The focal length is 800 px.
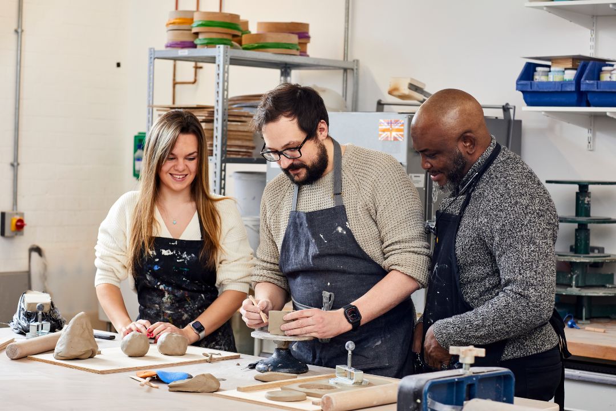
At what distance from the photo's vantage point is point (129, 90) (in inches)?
229

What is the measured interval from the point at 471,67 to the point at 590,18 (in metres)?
0.67

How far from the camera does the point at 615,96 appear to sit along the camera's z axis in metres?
3.35

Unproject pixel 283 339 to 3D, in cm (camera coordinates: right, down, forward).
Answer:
(-6, 34, 207)

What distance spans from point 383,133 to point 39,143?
2.73 meters

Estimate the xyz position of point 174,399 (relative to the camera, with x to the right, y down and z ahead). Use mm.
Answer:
(-304, 442, 1837)

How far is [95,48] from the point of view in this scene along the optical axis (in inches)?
223

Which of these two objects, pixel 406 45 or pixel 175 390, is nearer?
pixel 175 390

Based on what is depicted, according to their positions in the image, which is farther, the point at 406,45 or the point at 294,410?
the point at 406,45

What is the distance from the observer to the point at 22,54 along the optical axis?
5277 mm

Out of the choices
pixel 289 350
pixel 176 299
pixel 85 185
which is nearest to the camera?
pixel 289 350

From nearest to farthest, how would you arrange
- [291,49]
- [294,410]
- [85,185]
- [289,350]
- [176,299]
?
[294,410], [289,350], [176,299], [291,49], [85,185]

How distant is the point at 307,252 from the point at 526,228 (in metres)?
0.67

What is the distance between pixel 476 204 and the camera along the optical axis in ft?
6.84

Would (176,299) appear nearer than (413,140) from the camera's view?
No

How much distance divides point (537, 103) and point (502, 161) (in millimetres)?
1550

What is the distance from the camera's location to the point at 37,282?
17.7 ft

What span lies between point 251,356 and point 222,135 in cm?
210

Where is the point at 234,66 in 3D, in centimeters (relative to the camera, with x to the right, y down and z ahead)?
(-47, -88, 511)

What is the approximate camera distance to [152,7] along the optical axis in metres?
5.65

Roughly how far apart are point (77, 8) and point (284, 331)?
163 inches

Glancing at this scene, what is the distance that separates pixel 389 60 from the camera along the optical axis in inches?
178

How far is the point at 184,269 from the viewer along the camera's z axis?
2.70 metres
